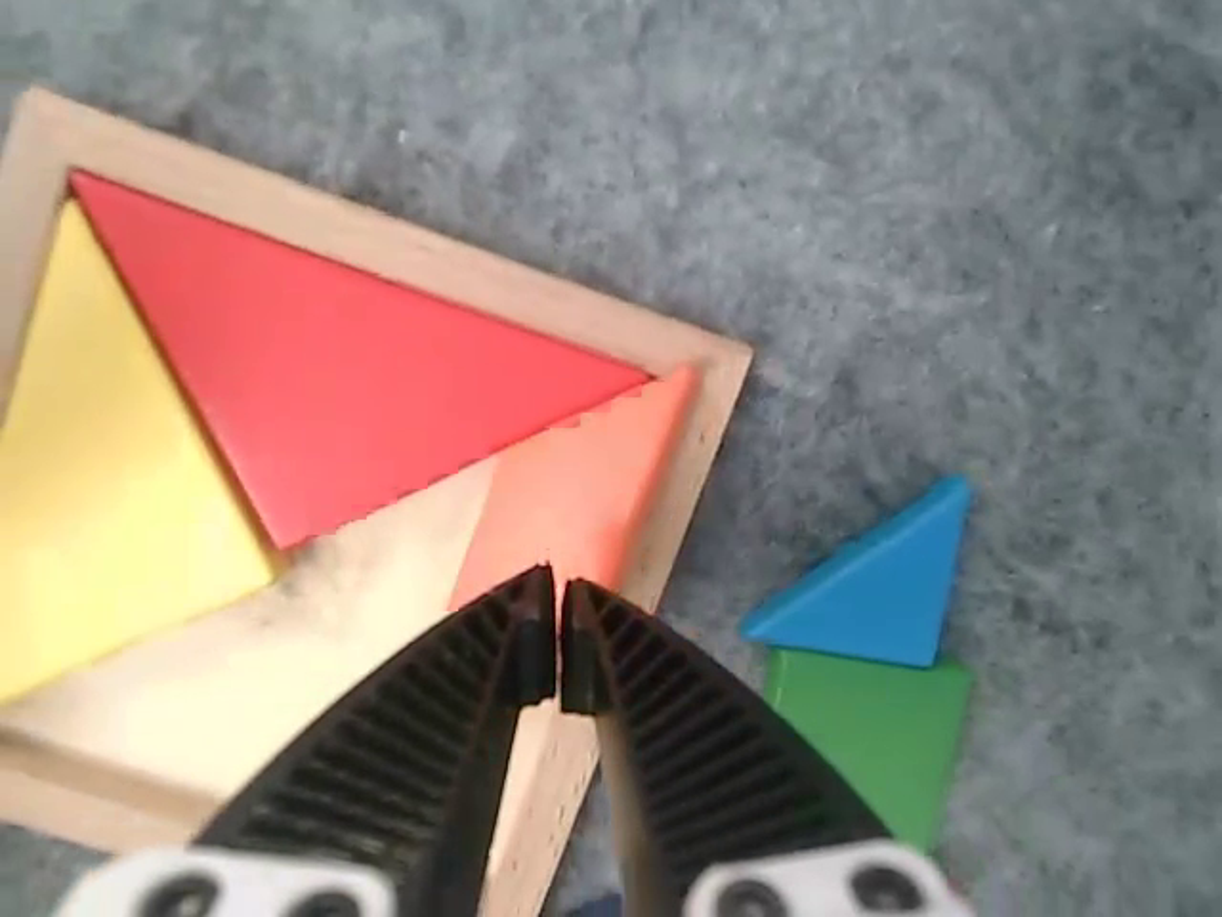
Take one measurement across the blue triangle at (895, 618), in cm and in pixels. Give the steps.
Physical size ~ 2.5 cm
Endpoints: (846, 545), (926, 663)
Apparent size = sqrt((926 - 846)**2 + (663 - 545)**2) = 143 px
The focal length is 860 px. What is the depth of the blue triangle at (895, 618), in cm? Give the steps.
Distance from the camera = focal length * physical size / apparent size = 860 * 2.5 / 143 = 15.0 cm
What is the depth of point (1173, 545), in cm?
15.8
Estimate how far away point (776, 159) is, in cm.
14.7
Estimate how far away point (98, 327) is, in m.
0.140
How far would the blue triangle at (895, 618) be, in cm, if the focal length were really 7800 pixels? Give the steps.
Distance from the camera = focal length * physical size / apparent size = 7800 * 2.5 / 143 = 136.4 cm
